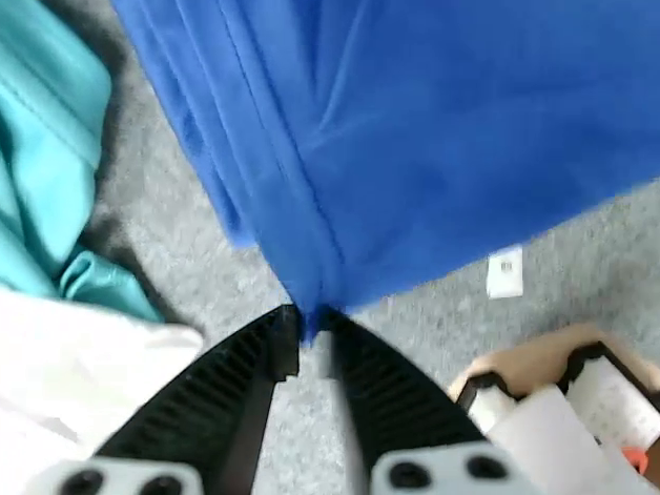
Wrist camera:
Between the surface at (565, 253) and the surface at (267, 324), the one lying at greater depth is the surface at (565, 253).
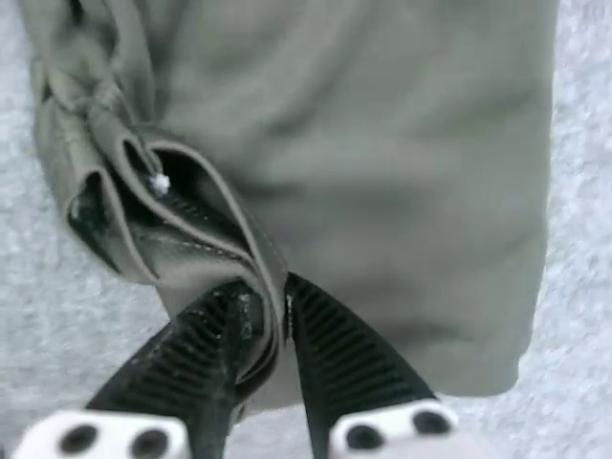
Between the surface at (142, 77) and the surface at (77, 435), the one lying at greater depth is the surface at (142, 77).
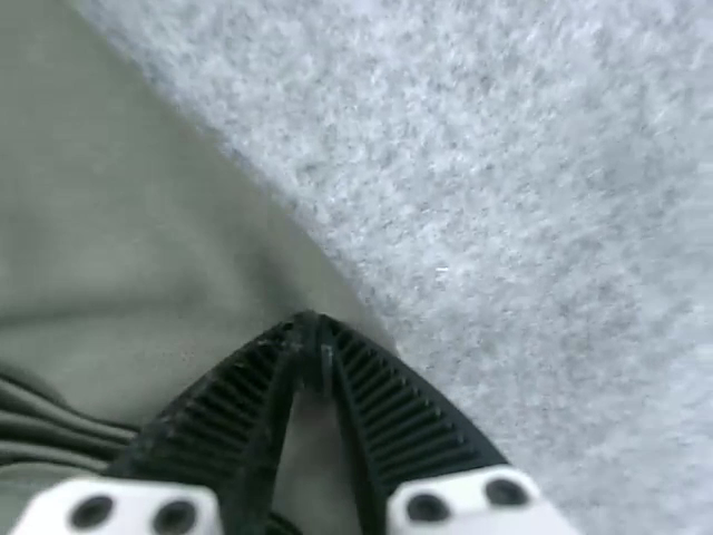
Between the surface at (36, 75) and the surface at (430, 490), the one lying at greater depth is the surface at (36, 75).
